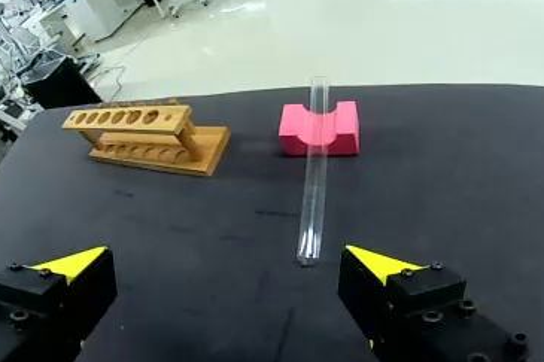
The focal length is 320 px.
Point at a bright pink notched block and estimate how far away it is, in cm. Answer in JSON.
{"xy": [339, 130], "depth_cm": 29.7}
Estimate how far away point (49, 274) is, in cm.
7.0
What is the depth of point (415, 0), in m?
1.84
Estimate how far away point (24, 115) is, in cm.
219.7
